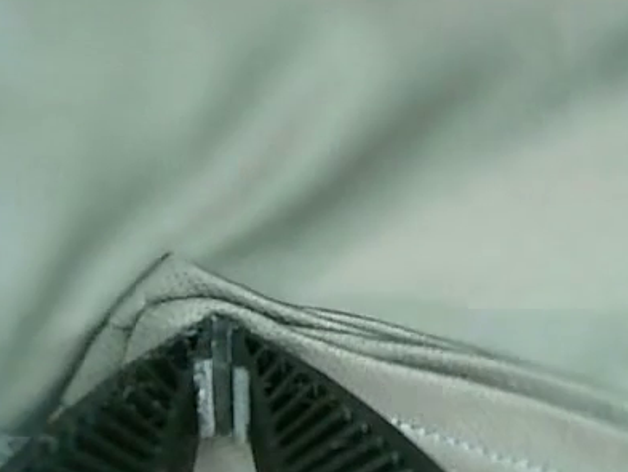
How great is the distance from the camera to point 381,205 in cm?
13.1

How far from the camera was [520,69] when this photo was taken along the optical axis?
128 mm

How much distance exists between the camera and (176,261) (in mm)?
130

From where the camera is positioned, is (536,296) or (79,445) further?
(536,296)

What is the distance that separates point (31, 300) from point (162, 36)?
52mm

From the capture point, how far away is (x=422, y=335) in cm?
13.8

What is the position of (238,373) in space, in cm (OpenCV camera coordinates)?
(-1.3, 2.3, 12.2)

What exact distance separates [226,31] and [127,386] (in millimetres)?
60

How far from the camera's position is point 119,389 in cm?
11.1

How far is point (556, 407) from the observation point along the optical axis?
0.144 meters

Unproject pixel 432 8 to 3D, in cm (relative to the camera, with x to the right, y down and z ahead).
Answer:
(2.0, -3.8, 12.3)

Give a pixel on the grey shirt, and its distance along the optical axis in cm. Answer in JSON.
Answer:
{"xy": [280, 90], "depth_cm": 12.3}

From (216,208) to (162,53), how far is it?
0.093 ft

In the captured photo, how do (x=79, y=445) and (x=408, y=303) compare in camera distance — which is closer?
(x=79, y=445)

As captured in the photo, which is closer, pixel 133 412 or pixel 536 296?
pixel 133 412

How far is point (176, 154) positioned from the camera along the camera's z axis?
0.125 metres

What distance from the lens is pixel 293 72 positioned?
12.3 centimetres
